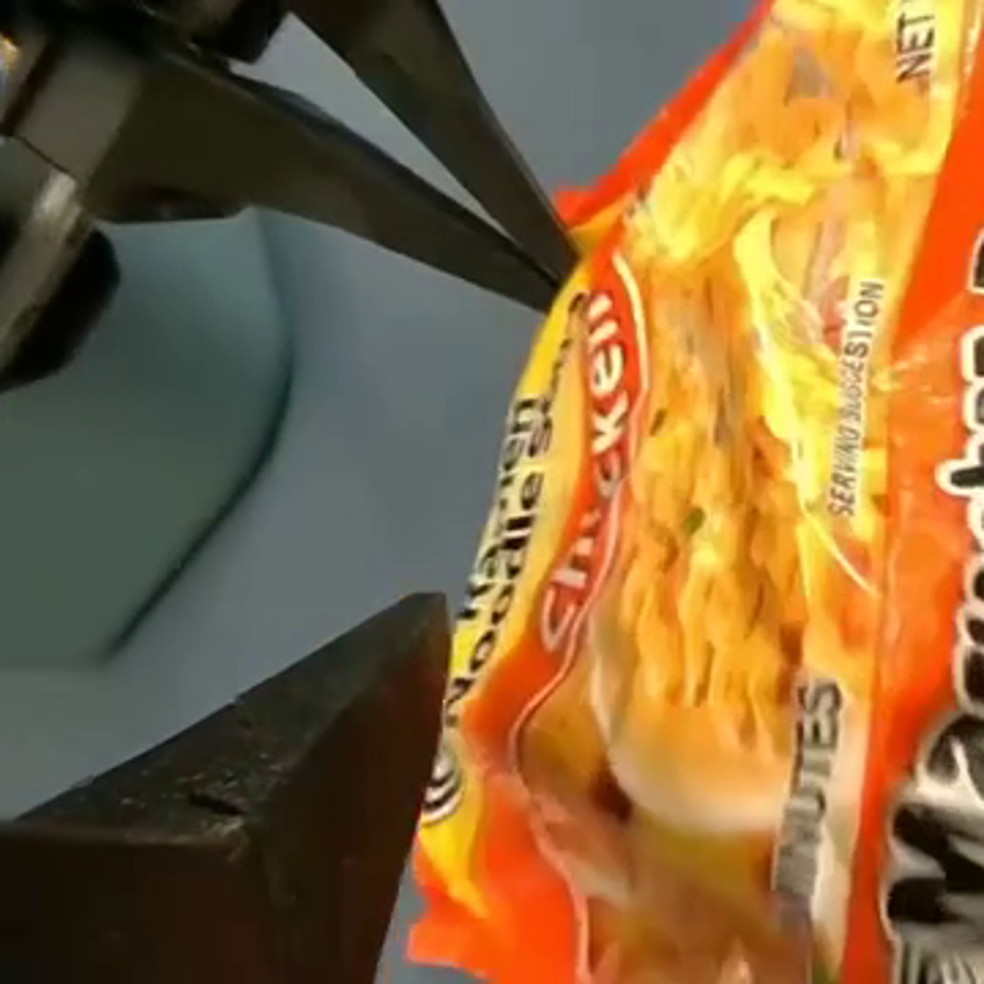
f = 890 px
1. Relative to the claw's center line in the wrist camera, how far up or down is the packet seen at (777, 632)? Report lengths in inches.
up 0.5 in
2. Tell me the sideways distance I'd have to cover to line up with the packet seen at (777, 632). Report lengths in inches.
right 0.2 in
